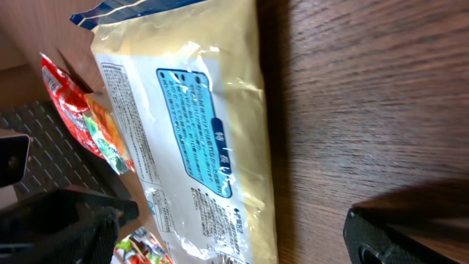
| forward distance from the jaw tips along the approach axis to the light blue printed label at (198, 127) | 2.0 cm |
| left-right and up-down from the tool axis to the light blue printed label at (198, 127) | Left 1.4 cm / up 3.1 cm |
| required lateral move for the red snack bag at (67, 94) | Left |
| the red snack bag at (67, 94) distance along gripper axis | 21.9 cm |
